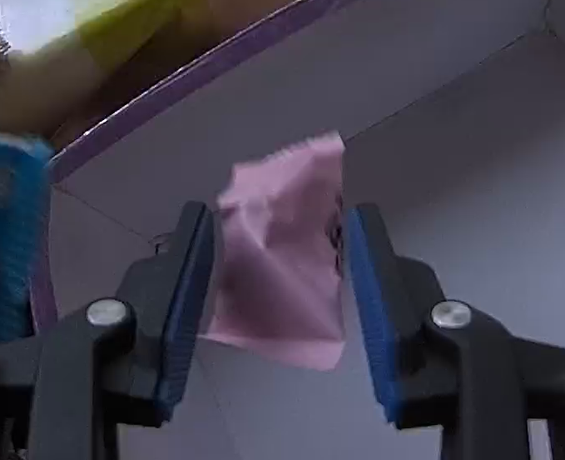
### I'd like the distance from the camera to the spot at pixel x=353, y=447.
239mm

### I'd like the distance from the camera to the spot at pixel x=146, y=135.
210mm

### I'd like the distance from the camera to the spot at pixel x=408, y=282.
94mm

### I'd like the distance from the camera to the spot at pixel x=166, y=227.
283mm

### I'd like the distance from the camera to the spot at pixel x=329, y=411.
246mm

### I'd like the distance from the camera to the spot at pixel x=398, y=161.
284mm

